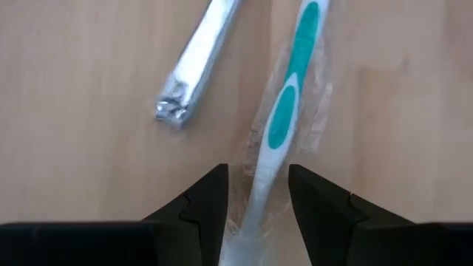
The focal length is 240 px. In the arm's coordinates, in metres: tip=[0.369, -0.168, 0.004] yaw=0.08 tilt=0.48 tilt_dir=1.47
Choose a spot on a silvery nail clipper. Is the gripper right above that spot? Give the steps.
Silvery nail clipper: at (196, 62)
Going straight down, the gripper lands at: (260, 176)
Gap right in the picture ≈ -0.030 m
Gap up in the picture ≈ 0.054 m
Picture right, in the arm's axes = (cos(yaw), sin(yaw)) = (cos(0.08), sin(0.08)) = (0.997, 0.080)
Picture up, in the arm's axes = (-sin(yaw), cos(yaw)) = (-0.080, 0.997)
Move = gap right × picture right + gap up × picture up = -0.030 × (0.997, 0.080) + 0.054 × (-0.080, 0.997) = (-0.034, 0.051) m
Target = tip + move = (0.369, -0.168) + (-0.034, 0.051) = (0.335, -0.117) m
Distance to move = √((-0.034)² + 0.051²) = 0.061 m
Lined up (within 0.02 m)? 0.061 ≥ 0.02, so no
